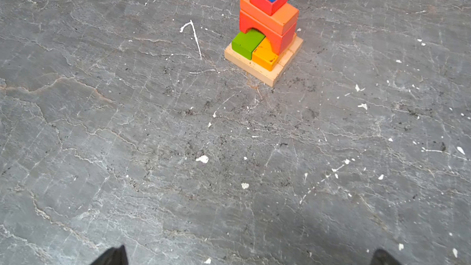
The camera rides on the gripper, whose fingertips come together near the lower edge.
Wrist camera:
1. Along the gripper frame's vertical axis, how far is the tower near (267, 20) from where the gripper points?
up: 43 millimetres
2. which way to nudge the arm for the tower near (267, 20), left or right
right
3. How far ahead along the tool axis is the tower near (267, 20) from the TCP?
231 millimetres
